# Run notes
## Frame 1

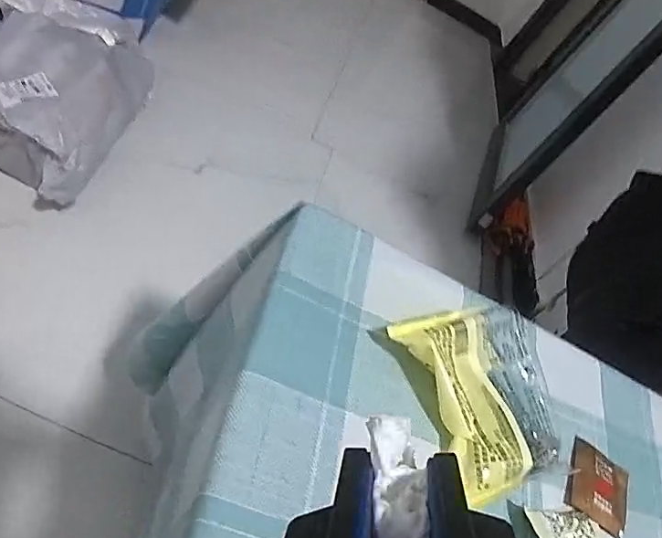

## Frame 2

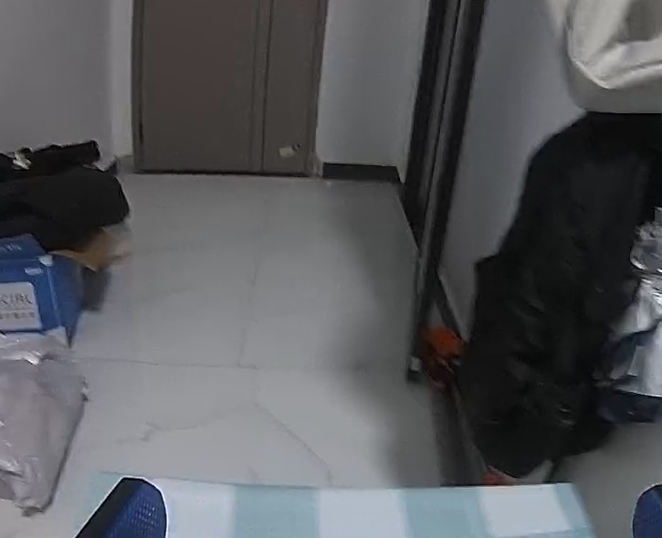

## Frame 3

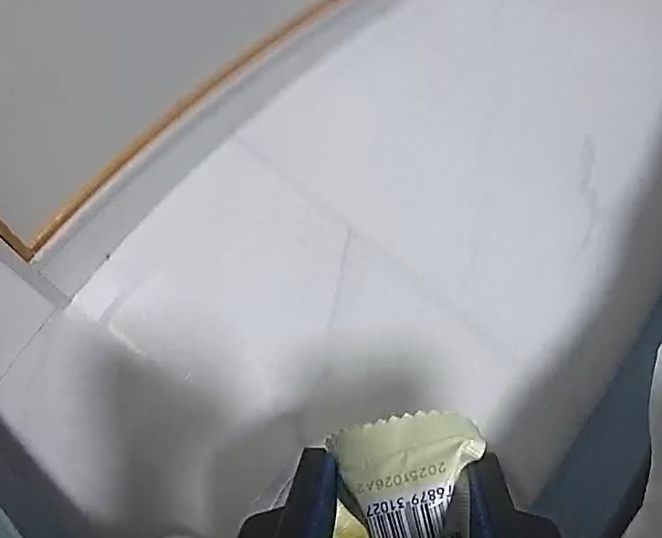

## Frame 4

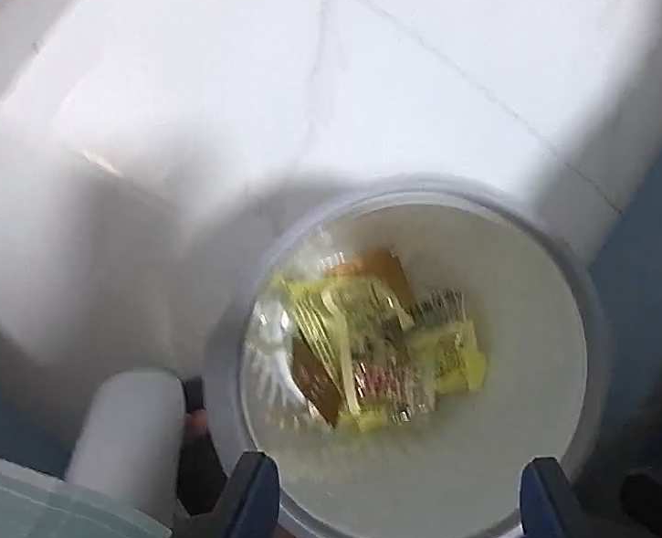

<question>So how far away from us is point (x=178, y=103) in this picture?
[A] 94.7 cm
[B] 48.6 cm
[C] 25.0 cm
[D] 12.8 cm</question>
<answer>B</answer>
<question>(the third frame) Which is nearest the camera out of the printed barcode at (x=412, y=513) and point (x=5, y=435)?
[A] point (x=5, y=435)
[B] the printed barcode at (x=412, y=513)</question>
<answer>B</answer>
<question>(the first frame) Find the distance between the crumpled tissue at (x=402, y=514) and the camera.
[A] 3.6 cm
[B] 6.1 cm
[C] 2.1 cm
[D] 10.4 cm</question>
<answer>D</answer>
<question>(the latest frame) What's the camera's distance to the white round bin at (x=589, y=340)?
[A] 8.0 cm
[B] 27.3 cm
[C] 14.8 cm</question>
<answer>B</answer>
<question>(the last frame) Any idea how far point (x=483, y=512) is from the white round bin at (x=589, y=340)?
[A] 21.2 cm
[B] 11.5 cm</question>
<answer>B</answer>
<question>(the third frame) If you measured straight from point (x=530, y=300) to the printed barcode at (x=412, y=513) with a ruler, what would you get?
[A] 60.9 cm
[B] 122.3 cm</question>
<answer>A</answer>
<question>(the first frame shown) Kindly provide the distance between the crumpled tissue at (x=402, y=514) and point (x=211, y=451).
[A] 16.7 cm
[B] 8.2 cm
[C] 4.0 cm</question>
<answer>A</answer>
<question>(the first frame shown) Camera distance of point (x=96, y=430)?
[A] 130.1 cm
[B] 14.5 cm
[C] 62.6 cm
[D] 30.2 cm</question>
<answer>C</answer>
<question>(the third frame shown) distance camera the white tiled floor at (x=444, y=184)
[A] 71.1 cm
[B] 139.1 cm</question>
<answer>A</answer>
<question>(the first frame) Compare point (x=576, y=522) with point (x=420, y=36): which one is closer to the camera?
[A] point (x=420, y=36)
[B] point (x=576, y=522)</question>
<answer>B</answer>
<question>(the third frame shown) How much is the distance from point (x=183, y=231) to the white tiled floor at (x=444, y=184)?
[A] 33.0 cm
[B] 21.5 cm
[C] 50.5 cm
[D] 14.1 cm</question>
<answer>A</answer>
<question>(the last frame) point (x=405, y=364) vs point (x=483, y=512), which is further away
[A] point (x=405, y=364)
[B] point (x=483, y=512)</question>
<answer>A</answer>
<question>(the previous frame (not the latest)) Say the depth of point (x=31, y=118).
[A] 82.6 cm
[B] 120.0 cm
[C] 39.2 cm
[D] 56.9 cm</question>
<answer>C</answer>
